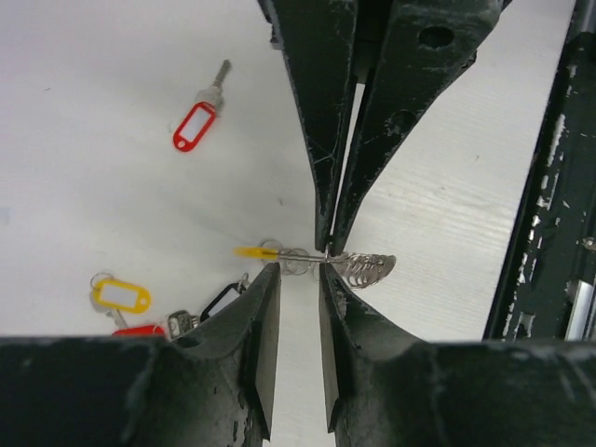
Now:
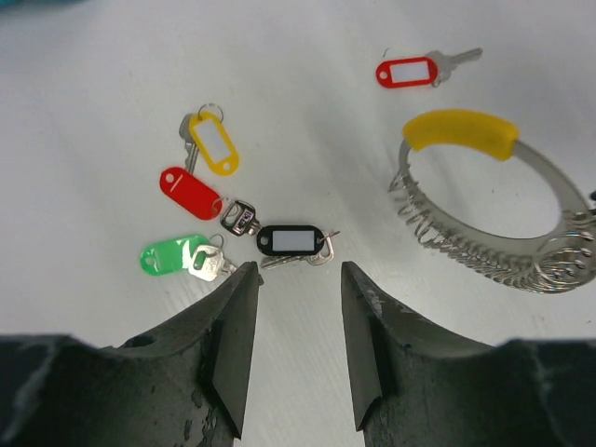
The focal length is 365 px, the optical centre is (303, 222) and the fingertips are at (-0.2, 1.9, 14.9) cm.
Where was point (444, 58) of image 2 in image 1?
[209, 90]
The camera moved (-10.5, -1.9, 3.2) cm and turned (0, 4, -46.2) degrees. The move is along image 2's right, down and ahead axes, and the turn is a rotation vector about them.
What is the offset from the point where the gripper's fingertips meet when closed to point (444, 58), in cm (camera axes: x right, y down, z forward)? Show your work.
Same point in image 1: (209, 90)
Lens distortion: small
Corrected for the turn = (209, 90) rotated by (0, -4, 46.2) degrees = (311, 52)
Disparity in x = 311 - 444 = -133 px
Pixels from centre = 311 - 303 = 8 px
Depth = (focal length × move right - pixels from centre × move ahead) / disparity = (365 × (-10.5) - 8 × 3.2) / (-133) = (-3832.5 - 25.6) / (-133) = -3858.1 / (-133) = 29.0 cm
Right of the camera ≈ 11.3 cm
Down from the camera ≈ -13.2 cm
From the fingertips = (right, down, depth) - fingertips = (11.3, -13.2, 29.0) - (-0.2, 1.9, 14.9) = (11.5, -15.1, 14.1) cm
Between the fingers? no
